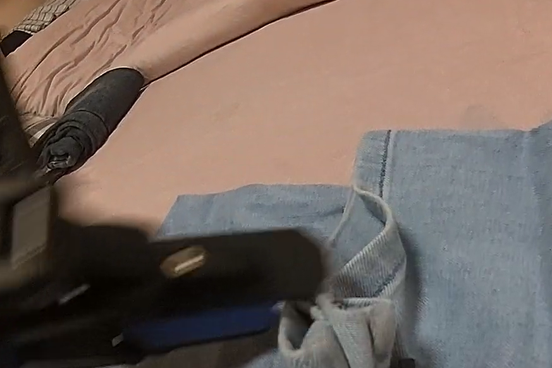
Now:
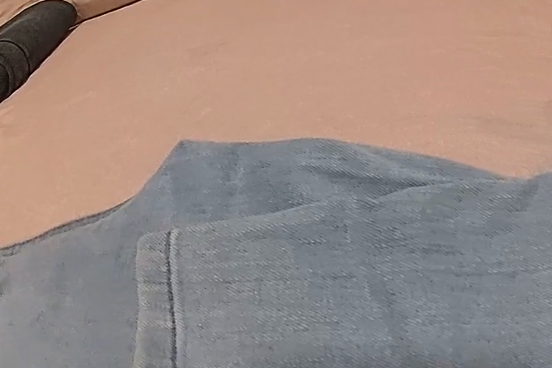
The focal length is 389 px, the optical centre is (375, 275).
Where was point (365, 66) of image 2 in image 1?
[328, 109]
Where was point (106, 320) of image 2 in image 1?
hidden
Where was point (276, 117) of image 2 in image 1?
[254, 165]
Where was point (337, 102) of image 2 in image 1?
[296, 146]
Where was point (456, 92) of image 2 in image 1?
[389, 117]
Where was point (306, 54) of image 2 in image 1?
[291, 105]
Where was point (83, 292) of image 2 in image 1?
hidden
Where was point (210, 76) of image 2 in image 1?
[225, 134]
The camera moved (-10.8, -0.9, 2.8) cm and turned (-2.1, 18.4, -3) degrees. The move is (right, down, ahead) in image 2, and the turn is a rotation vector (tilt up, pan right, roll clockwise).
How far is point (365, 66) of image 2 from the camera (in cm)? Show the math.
In image 1: (328, 109)
Lens distortion: too large to triangulate
Depth ≈ 22.0 cm
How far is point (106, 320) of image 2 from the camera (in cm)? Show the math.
In image 1: hidden, so can't triangulate
Depth ≈ 12.5 cm
